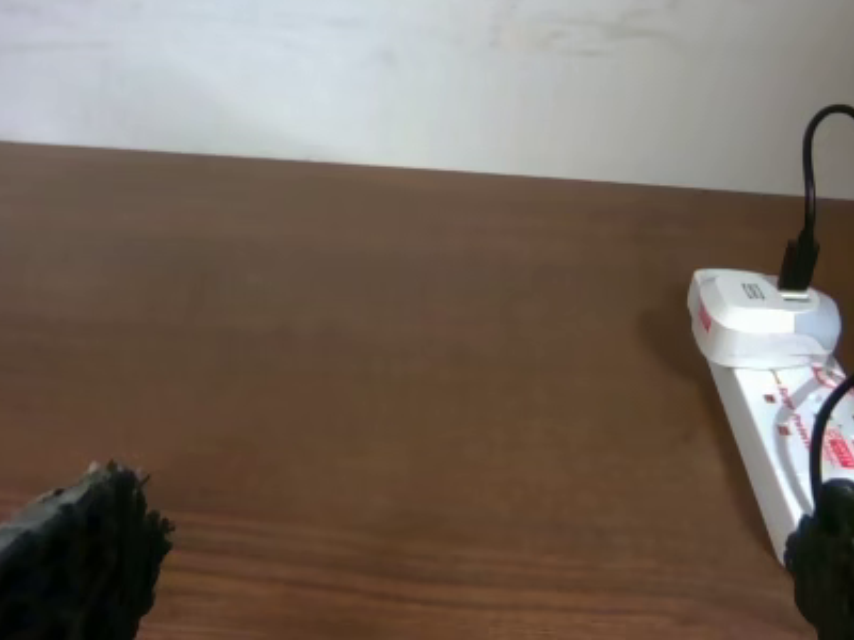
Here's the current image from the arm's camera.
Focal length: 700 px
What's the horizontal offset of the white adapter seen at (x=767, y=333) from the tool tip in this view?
142 mm right
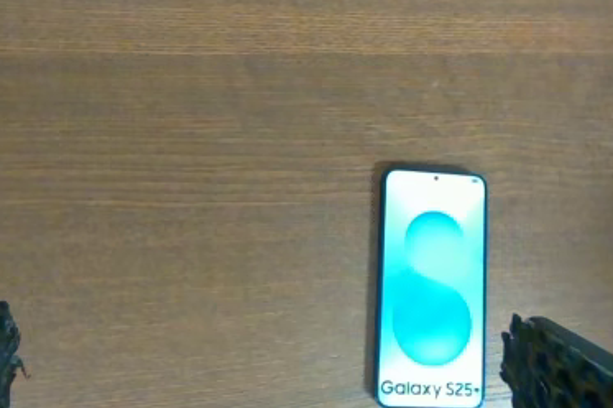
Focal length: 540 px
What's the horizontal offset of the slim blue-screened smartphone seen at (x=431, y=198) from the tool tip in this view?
112 mm right
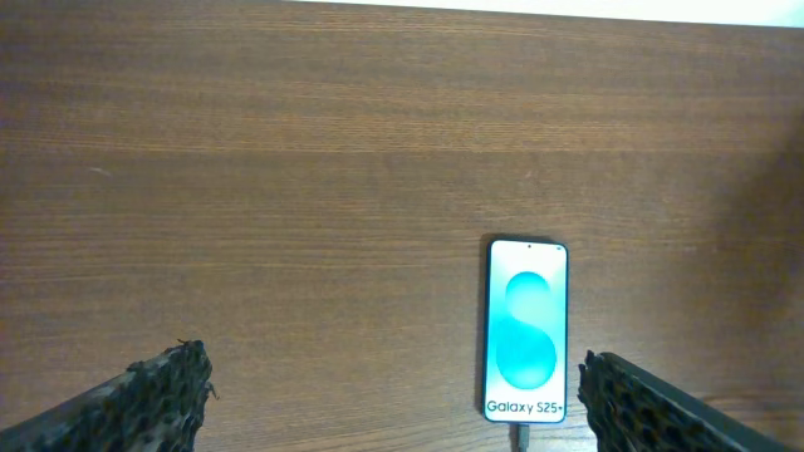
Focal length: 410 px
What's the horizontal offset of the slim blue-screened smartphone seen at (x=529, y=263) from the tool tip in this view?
115 mm right
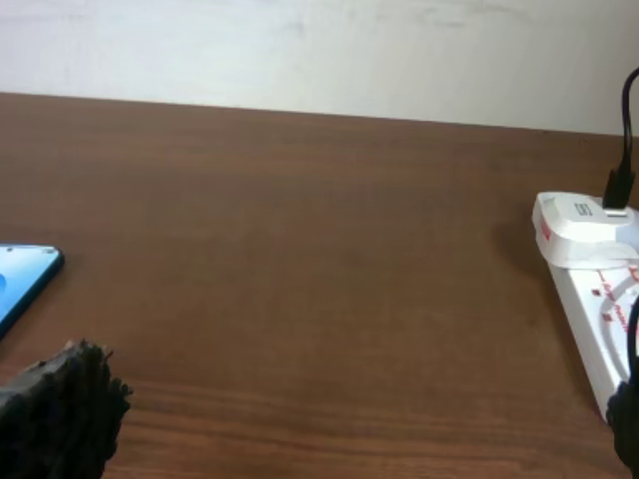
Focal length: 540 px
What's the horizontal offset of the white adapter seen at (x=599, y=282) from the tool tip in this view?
145 mm right
